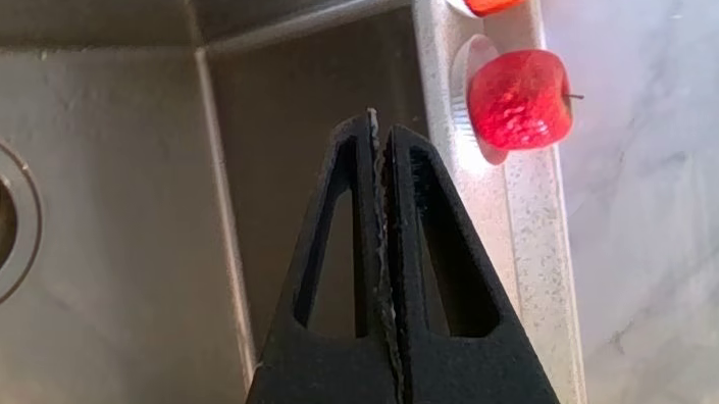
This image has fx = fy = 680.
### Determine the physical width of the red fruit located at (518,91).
74 mm.

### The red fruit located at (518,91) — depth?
490 mm.

